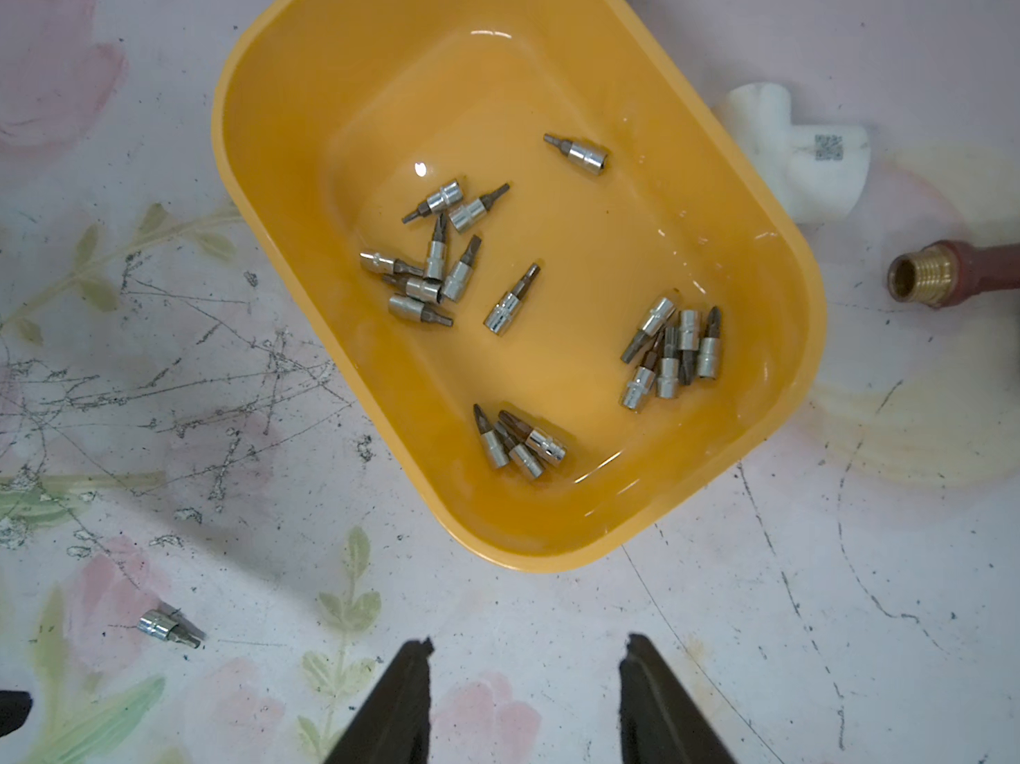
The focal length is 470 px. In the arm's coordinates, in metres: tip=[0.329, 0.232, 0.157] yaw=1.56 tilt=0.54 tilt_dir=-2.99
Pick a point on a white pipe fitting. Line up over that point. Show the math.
White pipe fitting: pixel (796, 164)
Going straight down, the gripper lands at: (542, 559)
Gap right in the image ≈ 0.102 m
Gap up in the image ≈ 0.148 m
Image right, in the arm's axes = (cos(yaw), sin(yaw)) = (cos(1.56), sin(1.56)) = (0.011, 1.000)
Image up, in the arm's axes = (-sin(yaw), cos(yaw)) = (-1.000, 0.011)
Move = gap right × image right + gap up × image up = 0.102 × (0.011, 1.000) + 0.148 × (-1.000, 0.011) = (-0.147, 0.104) m
New position = tip + move = (0.329, 0.232) + (-0.147, 0.104) = (0.182, 0.336) m
Distance to move = √((-0.147)² + 0.104²) = 0.180 m
Lined up already (within 0.02 m)? 0.180 ≥ 0.02, so no
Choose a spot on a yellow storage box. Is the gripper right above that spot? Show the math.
Yellow storage box: pixel (438, 100)
Going straight down, the gripper lands at: (542, 559)
Gap right in the image ≈ -0.059 m
Gap up in the image ≈ 0.205 m
Image right, in the arm's axes = (cos(yaw), sin(yaw)) = (cos(1.56), sin(1.56)) = (0.011, 1.000)
Image up, in the arm's axes = (-sin(yaw), cos(yaw)) = (-1.000, 0.011)
Move = gap right × image right + gap up × image up = -0.059 × (0.011, 1.000) + 0.205 × (-1.000, 0.011) = (-0.206, -0.057) m
New position = tip + move = (0.329, 0.232) + (-0.206, -0.057) = (0.123, 0.175) m
Distance to move = √((-0.206)² + (-0.057)²) = 0.214 m
Lined up (within 0.02 m)? 0.214 ≥ 0.02, so no
